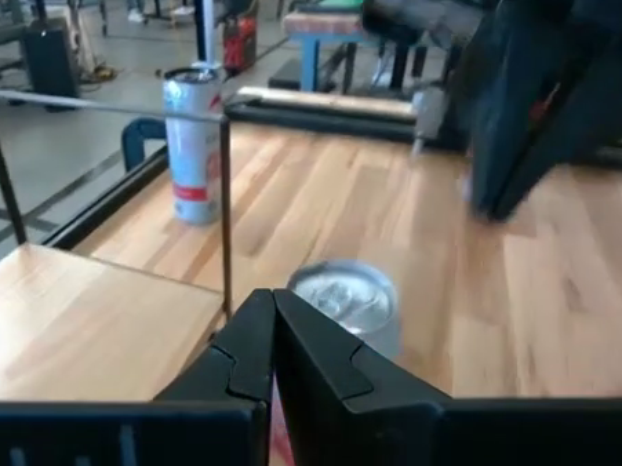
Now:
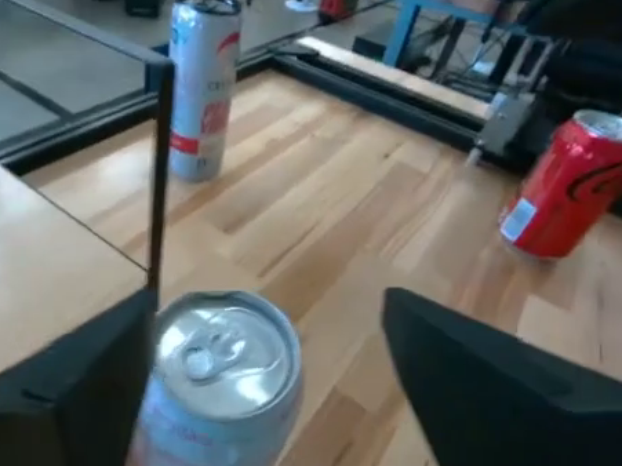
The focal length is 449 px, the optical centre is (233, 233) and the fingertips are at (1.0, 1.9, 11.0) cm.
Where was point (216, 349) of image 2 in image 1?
[335, 298]
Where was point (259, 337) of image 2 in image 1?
[357, 285]
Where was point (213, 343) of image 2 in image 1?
[331, 295]
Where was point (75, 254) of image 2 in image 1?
[153, 295]
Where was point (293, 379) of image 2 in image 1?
[394, 302]
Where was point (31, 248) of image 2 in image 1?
[114, 301]
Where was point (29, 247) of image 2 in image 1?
[113, 300]
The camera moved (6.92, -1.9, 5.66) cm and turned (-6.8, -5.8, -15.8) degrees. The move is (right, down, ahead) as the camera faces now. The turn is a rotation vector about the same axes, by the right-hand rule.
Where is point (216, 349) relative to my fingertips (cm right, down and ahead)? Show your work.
In image 1: (335, 298)
Lens distortion: small
With the camera's turn undone = (335, 298) rotated by (6.8, 5.8, 15.8) degrees = (367, 278)
Parallax in x = 367 - 216 = 151 px
Pixels from centre = 367 - 233 = 134 px
Depth = (focal length · move right - pixels from centre · move ahead) / parallax = (449 · 6.92 - 134 · 5.66) / 151 = (3107.08 - 758.44) / 151 = 2348.64 / 151 = 15.6 cm
Right of the camera = (x - centre x) · depth / focal length = (216 - 233) · 15.6 / 449 = -0.6 cm
Down from the camera = (y - centre y) · depth / focal length = (349 - 233) · 15.6 / 449 = 4.0 cm
Offset = (right, down, depth) - fingertips = (-0.6, 4.0, 15.6) - (1.0, 1.9, 11.0) = (-1.6, 2.1, 4.6) cm
Between the fingers? no
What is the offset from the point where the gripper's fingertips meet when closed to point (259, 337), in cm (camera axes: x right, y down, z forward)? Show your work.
In image 1: (357, 285)
Lens distortion: small
With the camera's turn undone = (357, 285) rotated by (6.8, 5.8, 15.8) degrees = (393, 272)
Parallax in x = 393 - 259 = 134 px
Pixels from centre = 393 - 233 = 160 px
Depth = (focal length · move right - pixels from centre · move ahead) / parallax = (449 · 6.92 - 160 · 5.66) / 134 = (3107.08 - 905.6) / 134 = 2201.48 / 134 = 16.4 cm
Right of the camera = (x - centre x) · depth / focal length = (259 - 233) · 16.4 / 449 = 0.9 cm
Down from the camera = (y - centre y) · depth / focal length = (337 - 233) · 16.4 / 449 = 3.8 cm
Offset = (right, down, depth) - fingertips = (0.9, 3.8, 16.4) - (1.0, 1.9, 11.0) = (-0.1, 1.9, 5.4) cm
Between the fingers? no
